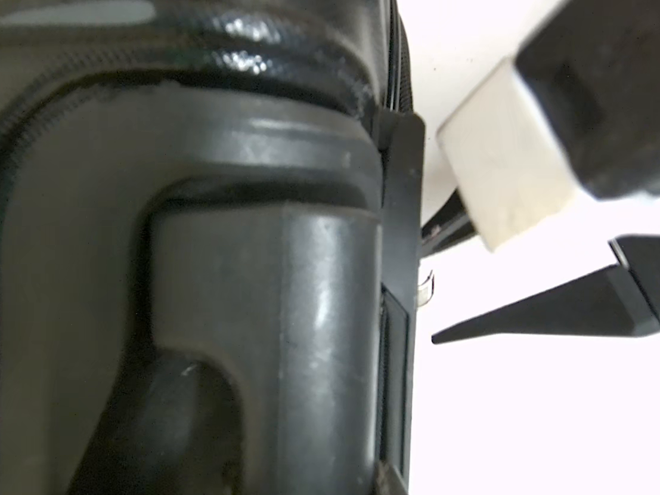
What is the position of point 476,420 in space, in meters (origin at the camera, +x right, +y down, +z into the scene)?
(0.099, 0.111, 0.277)

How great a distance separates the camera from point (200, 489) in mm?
72

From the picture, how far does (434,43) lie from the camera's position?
274mm

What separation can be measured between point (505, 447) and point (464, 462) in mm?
29

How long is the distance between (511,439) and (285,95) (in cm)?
28.6

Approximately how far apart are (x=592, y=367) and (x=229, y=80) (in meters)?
0.296

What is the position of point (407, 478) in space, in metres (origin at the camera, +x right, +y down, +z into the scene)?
(0.028, 0.078, 0.145)

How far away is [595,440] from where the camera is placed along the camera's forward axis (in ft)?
0.890

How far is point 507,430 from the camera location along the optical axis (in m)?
0.276

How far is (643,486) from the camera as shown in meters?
0.270

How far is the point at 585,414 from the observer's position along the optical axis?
0.890 ft

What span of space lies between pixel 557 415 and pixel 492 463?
5.3 cm

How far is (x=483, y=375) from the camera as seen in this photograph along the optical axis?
0.276 meters

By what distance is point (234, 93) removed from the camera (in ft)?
0.203

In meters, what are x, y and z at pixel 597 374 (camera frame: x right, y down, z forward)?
(0.173, 0.078, 0.270)

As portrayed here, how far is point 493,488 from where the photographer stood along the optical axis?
0.277 metres

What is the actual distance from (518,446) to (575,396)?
4.9cm
